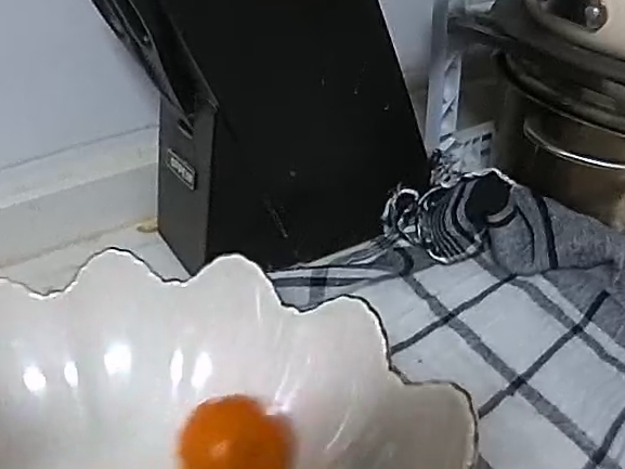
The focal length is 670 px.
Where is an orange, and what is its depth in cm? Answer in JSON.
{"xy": [235, 448], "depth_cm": 25.7}
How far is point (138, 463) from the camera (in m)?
0.293
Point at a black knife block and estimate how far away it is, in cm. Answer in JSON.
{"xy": [254, 18], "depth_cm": 30.5}
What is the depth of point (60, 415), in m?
0.303
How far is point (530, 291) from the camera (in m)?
0.374
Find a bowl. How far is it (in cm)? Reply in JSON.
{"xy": [61, 400], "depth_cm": 30.4}
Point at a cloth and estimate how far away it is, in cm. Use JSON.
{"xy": [536, 312], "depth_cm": 36.2}
